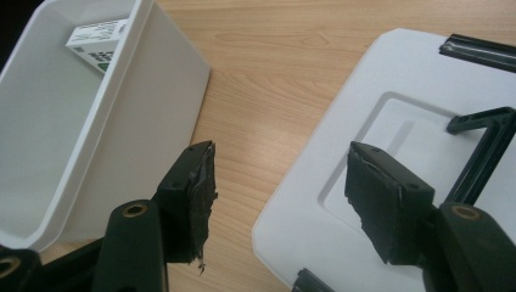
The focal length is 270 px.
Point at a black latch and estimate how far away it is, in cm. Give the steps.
Location: (481, 51)
Endpoints: (476, 62), (482, 41)
Apparent size = sqrt((482 - 476)^2 + (62 - 41)^2) = 22 px
True size: about 1.7 cm
Depth = focal length * true size / apparent size = 270 * 1.7 / 22 = 20.9 cm
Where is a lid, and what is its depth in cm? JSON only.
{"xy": [365, 104], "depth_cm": 22.0}
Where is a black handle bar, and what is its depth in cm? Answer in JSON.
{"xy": [486, 140], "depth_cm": 14.9}
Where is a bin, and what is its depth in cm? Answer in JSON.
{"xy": [91, 122], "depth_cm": 18.8}
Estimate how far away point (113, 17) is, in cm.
29.5
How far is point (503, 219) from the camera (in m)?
0.17
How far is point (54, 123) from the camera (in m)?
0.32
